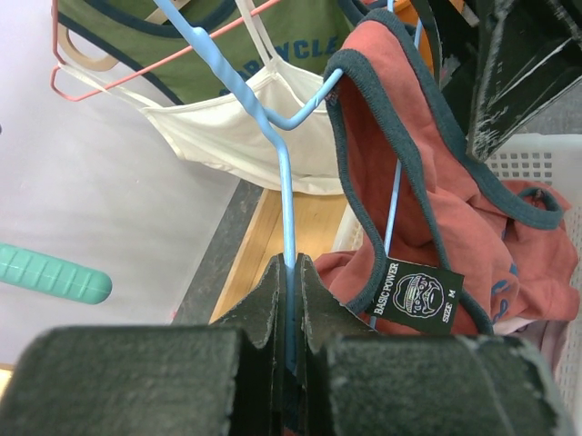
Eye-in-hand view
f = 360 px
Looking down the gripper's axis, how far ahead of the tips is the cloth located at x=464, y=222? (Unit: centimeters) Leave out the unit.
6.6
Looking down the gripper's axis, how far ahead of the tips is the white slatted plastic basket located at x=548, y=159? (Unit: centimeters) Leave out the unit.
20.5
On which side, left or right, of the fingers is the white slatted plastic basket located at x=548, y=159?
right
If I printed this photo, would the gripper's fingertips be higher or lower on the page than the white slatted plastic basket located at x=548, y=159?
lower
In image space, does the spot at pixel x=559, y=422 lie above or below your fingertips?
below
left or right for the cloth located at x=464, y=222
right
